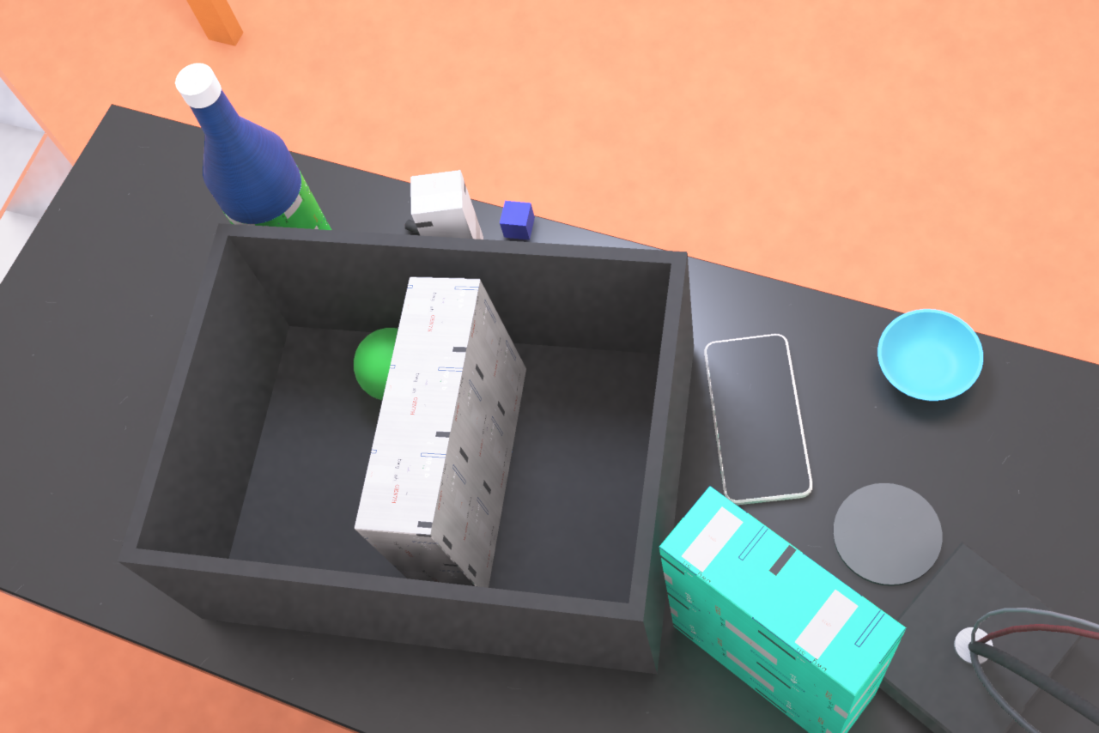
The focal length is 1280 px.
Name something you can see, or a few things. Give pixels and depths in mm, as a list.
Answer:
- box [775, 616]: 838 mm
- block [517, 220]: 1224 mm

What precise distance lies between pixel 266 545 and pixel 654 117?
1.288 metres

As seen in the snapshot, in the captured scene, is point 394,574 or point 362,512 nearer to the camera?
point 362,512

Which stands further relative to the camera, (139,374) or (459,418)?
(139,374)

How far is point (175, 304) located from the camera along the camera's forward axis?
126.6 centimetres

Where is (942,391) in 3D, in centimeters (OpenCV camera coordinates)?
(34.1, 2.2, 111.0)

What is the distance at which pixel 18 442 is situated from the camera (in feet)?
4.007

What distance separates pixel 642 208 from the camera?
2.123 meters

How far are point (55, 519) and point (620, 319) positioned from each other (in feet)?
1.812

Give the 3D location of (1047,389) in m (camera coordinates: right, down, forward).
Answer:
(0.431, 0.020, 1.108)

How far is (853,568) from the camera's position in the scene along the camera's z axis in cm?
105.9

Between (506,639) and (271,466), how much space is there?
29.9 centimetres

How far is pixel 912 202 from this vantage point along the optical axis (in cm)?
206.0

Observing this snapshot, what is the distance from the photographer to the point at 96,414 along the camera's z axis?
1.223 meters

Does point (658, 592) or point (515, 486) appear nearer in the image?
point (658, 592)

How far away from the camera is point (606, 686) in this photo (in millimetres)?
1048

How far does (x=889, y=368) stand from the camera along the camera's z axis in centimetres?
112.0

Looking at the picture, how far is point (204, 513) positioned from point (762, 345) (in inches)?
20.06
